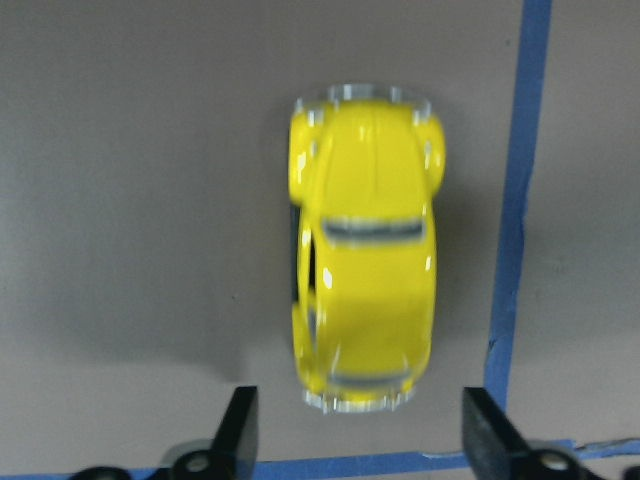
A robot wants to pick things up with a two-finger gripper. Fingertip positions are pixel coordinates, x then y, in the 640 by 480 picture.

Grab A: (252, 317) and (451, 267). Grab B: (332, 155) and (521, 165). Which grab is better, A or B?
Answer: A

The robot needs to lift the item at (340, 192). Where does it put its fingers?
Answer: [[264, 249], [445, 248]]

